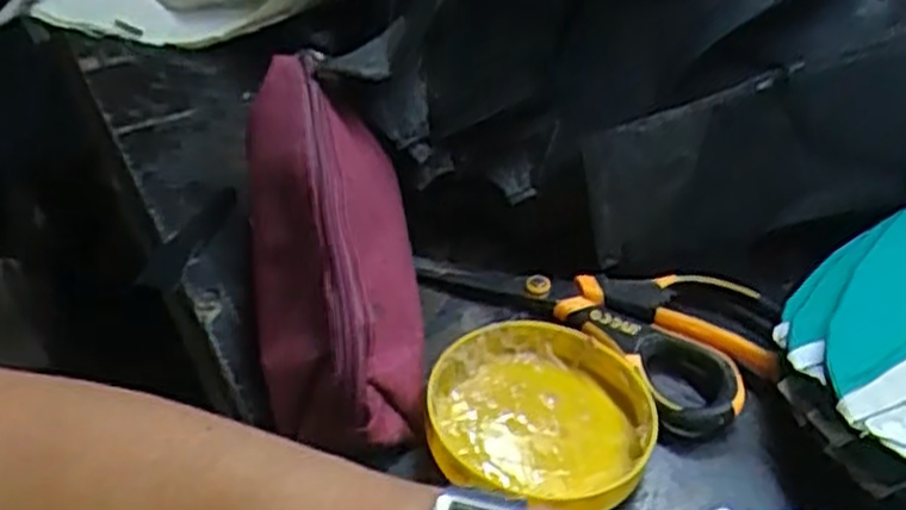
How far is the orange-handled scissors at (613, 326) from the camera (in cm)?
41.4
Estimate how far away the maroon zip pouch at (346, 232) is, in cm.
41.0
